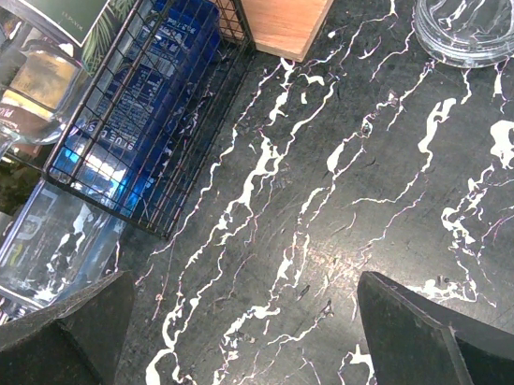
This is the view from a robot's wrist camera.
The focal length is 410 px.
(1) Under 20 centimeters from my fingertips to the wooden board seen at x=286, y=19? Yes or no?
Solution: No.
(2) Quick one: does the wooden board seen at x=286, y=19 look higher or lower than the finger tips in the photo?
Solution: Higher.
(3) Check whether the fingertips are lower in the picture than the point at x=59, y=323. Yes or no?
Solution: No.
